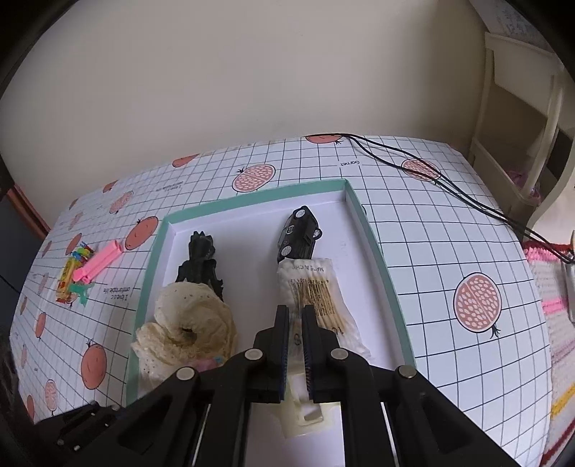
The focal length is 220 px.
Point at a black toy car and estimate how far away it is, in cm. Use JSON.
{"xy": [300, 232], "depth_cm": 19.6}
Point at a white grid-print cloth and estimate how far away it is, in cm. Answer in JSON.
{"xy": [434, 240], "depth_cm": 20.8}
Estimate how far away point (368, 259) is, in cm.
19.9
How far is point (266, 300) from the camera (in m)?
0.20
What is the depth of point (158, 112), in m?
0.35
